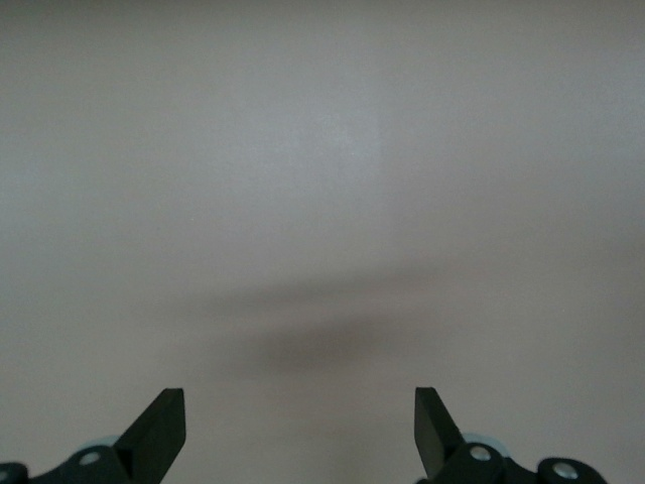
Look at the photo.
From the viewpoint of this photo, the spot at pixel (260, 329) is 55.5 cm away.
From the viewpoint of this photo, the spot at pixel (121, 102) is 51.4 cm away.
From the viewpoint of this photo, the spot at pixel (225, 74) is 51.4 cm away.
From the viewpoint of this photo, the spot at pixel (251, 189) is 53.3 cm away.
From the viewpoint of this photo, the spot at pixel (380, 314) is 55.9 cm away.
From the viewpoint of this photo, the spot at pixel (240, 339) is 55.6 cm away.
